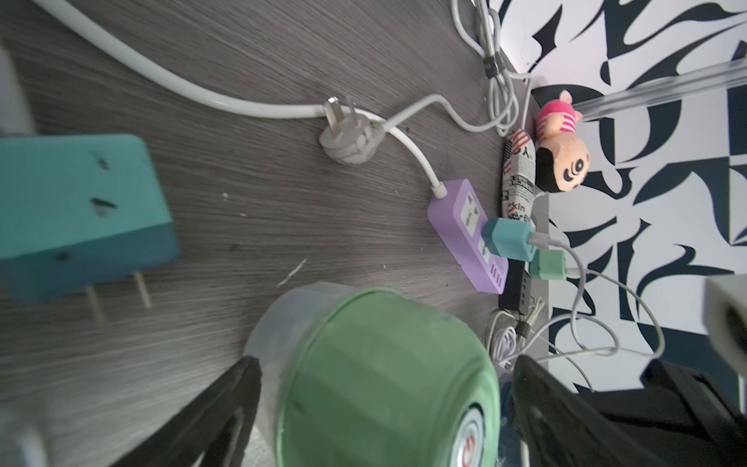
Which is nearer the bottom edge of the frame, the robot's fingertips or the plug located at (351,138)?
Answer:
The robot's fingertips are closer to the bottom edge than the plug located at (351,138).
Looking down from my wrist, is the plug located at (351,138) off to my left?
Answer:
yep
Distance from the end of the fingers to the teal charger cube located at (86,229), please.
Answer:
Roughly 106 millimetres.
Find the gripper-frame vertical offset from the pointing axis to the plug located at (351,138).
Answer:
For the arm to point straight at the plug located at (351,138), its up/down shift in the end effector's frame is 60 millimetres up.
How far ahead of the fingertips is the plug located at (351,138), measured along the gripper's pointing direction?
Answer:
104 millimetres more.
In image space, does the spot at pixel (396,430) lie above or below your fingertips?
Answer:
In the picture, the spot at pixel (396,430) is below the fingertips.
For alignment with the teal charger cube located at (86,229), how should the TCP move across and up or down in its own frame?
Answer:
Move 93 millimetres to the left and 50 millimetres up.
